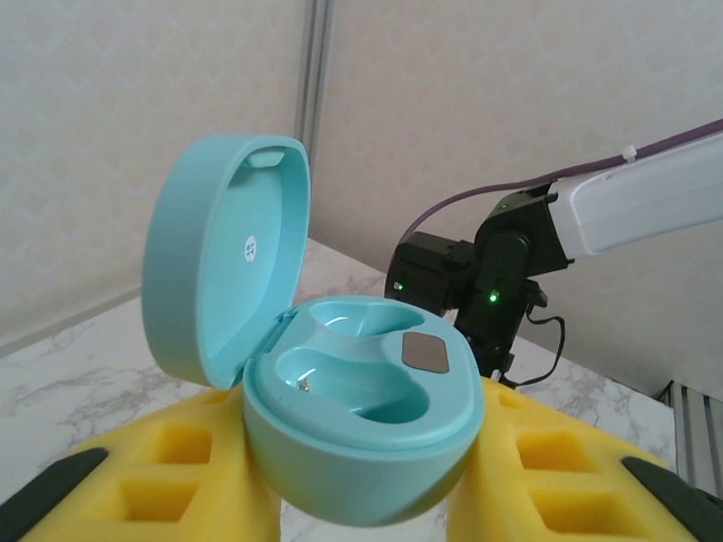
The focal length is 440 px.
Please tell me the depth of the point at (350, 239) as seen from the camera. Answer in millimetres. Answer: 898 mm
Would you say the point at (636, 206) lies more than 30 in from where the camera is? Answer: no
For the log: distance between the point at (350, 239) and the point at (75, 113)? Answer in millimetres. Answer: 522 mm
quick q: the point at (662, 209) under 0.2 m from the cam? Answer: no
